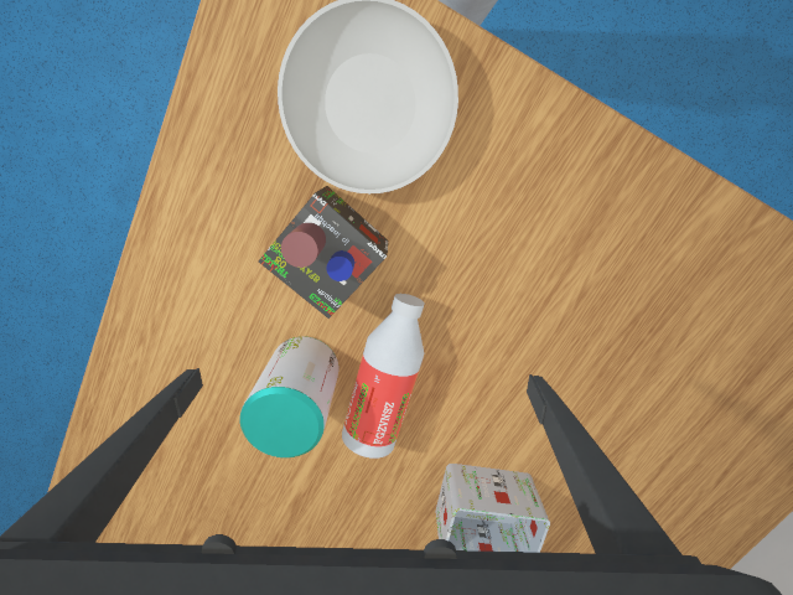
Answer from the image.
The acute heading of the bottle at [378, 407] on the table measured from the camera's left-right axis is 75 deg.
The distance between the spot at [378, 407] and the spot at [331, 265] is 16 cm.
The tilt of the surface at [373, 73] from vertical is 90 deg.
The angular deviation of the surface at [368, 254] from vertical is 90 deg.
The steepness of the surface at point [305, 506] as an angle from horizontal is 0 deg.
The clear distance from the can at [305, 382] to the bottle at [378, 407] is 2 cm.
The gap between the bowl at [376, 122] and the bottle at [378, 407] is 10 cm.
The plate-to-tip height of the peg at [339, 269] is 2 cm.
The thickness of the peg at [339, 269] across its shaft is 2 cm.
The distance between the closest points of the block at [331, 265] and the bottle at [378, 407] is 4 cm.
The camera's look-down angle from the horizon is 70 deg.
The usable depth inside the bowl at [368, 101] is 3 cm.
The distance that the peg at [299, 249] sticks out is 4 cm.
